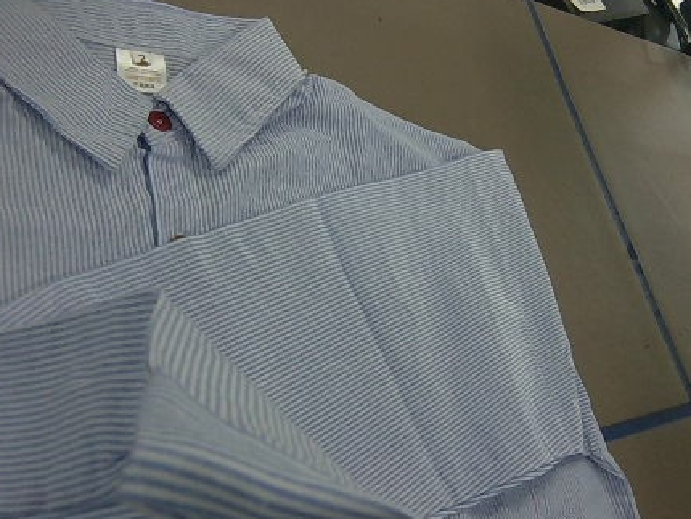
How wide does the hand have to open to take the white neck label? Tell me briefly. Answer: It's about 1.0 inches across.
